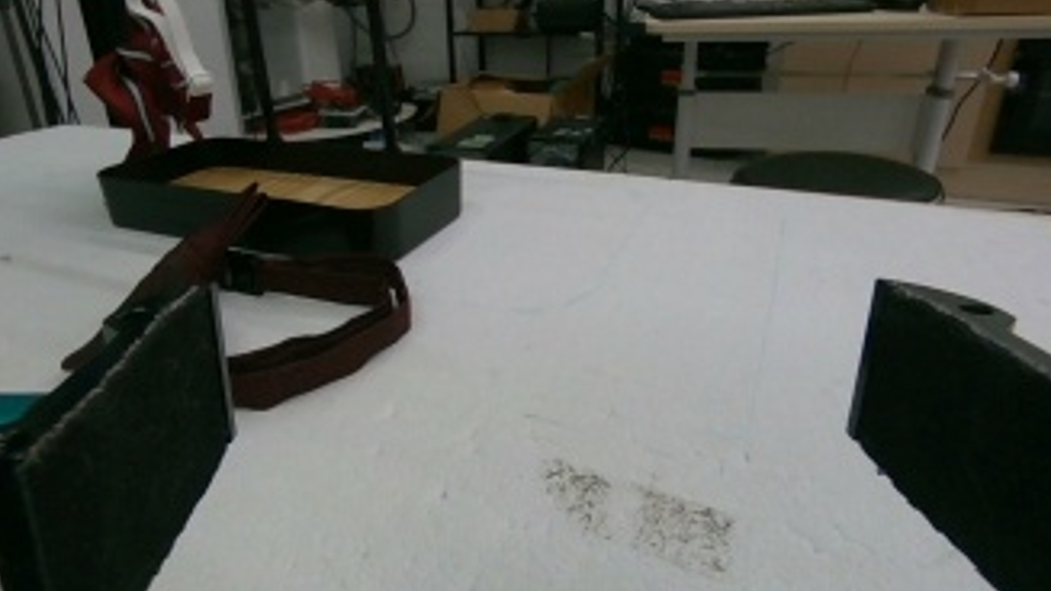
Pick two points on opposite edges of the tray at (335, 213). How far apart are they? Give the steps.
Physical span ≈ 20.0 cm
Opposite edges: (103, 191), (457, 204)
Span in pixels = √((457 - 103)² + (204 - 191)²) = 354 px
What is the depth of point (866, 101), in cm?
172.0
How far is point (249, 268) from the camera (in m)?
0.31
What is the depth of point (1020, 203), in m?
2.12
